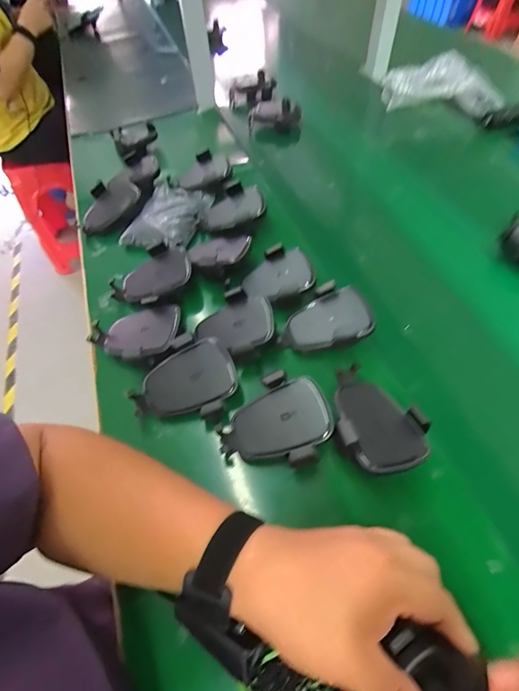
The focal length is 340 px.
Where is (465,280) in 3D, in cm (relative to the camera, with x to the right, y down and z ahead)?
(32.1, -10.1, 52.1)

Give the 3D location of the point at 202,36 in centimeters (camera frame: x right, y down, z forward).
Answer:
(-12.4, -67.4, 73.0)

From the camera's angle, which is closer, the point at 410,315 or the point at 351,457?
the point at 351,457

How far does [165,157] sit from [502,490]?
873 mm

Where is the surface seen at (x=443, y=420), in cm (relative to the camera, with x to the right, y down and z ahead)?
(30.8, 12.6, 56.2)

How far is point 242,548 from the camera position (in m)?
0.223

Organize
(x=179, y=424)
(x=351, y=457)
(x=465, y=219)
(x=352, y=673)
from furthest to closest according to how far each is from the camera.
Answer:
(x=465, y=219), (x=179, y=424), (x=351, y=457), (x=352, y=673)

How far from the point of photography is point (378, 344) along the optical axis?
1.896ft

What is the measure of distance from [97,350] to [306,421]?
0.272 meters

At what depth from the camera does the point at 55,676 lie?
0.182m

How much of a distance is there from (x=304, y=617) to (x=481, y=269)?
51.9 centimetres

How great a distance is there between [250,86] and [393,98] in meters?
0.373

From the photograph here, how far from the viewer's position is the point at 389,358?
58.0cm

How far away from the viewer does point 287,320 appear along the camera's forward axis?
430mm

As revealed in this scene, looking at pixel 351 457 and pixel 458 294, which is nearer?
pixel 351 457

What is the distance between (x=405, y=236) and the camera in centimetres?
51.9

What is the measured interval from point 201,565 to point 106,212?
0.540 meters

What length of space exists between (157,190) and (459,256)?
529 millimetres

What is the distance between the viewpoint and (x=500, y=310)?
511mm

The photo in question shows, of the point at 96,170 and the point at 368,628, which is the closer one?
the point at 368,628

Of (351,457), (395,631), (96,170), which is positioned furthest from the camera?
(96,170)

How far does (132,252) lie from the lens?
551 mm

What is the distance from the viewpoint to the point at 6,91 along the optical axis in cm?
111.5
